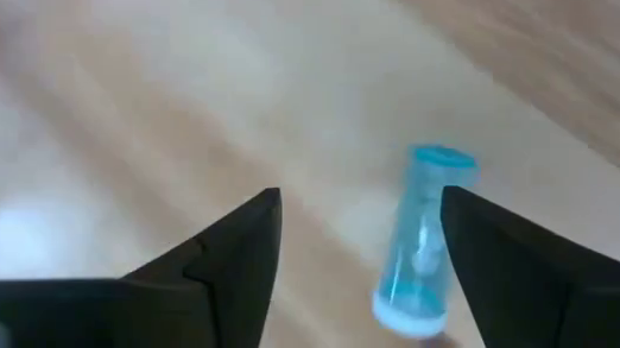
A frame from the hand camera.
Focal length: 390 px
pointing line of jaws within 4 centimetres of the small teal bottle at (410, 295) No.
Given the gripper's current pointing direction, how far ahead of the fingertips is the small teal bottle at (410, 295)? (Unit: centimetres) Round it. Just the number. 2
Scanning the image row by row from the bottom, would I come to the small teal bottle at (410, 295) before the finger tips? Yes.
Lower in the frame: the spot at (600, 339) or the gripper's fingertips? The spot at (600, 339).
